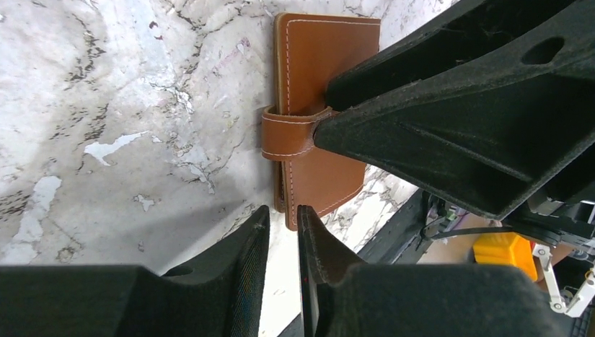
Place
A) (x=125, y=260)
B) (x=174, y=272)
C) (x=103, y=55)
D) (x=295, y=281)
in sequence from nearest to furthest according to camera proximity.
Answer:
(x=174, y=272) < (x=103, y=55) < (x=125, y=260) < (x=295, y=281)

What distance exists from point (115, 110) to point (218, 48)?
4.6cm

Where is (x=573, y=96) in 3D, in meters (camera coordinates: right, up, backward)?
(0.083, 0.022, -0.092)

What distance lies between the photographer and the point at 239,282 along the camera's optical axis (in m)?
0.071

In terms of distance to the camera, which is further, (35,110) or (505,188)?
(505,188)

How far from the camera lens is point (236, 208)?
0.159 meters

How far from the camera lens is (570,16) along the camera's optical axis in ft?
0.275

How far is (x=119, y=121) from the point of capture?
0.107 metres

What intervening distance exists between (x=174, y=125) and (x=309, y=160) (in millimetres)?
70

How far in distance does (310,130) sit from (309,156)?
0.070 ft

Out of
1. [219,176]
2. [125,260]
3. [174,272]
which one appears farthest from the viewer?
[219,176]

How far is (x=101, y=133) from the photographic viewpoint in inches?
4.12

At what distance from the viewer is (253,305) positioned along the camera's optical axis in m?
0.092

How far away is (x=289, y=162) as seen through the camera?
155mm

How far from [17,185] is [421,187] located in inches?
5.55

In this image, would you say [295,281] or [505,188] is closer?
[505,188]

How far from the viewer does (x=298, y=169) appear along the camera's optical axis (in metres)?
0.161

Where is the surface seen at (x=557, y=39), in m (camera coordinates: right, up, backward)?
(0.070, 0.035, -0.084)

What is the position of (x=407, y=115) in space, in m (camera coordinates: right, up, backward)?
(0.040, 0.019, -0.114)

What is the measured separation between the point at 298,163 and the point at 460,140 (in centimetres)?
7.5

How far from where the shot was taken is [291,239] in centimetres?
20.0

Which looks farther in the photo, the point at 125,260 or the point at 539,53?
the point at 125,260

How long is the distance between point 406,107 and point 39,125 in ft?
0.386
